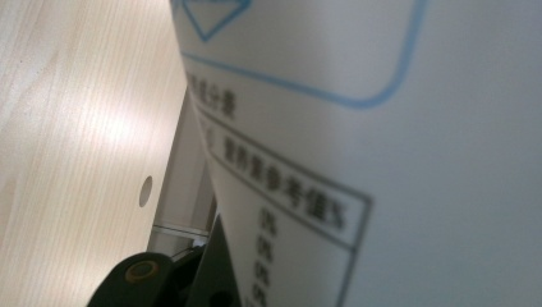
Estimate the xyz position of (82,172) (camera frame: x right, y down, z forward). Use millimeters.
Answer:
(-166, 16, 243)

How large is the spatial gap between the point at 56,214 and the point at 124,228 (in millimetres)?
163

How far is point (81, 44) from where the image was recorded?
20.5 centimetres

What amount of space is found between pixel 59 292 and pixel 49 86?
0.187 meters

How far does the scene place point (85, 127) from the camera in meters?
0.232

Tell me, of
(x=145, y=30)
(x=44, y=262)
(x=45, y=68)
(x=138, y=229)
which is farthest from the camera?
(x=138, y=229)

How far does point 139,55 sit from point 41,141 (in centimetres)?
15.7

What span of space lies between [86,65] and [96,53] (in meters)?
0.016

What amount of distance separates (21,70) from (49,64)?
0.022 meters

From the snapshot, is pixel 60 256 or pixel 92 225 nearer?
pixel 60 256

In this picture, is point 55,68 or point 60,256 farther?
point 60,256

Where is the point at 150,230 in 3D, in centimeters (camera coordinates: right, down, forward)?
(-21.6, 13.9, 49.7)

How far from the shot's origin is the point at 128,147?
328 millimetres

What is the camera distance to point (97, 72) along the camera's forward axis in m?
0.234

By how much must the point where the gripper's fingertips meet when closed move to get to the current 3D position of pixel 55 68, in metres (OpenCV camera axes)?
(-0.153, -0.064, 0.073)

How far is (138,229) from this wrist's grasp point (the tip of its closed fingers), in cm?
39.9

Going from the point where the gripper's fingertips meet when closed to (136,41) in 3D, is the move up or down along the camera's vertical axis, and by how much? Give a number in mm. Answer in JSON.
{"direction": "up", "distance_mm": 123}

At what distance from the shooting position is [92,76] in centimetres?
22.7

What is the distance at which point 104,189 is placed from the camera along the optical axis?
289 mm

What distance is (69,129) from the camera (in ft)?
0.698

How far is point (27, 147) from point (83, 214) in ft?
0.347

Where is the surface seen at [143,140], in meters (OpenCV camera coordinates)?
(-0.170, -0.018, 0.372)

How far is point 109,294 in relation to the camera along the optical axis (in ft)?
0.208

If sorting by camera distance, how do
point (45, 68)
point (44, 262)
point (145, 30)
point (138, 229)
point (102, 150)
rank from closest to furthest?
1. point (45, 68)
2. point (44, 262)
3. point (102, 150)
4. point (145, 30)
5. point (138, 229)

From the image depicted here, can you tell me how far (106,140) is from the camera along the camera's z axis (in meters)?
0.273

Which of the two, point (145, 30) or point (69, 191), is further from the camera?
point (145, 30)
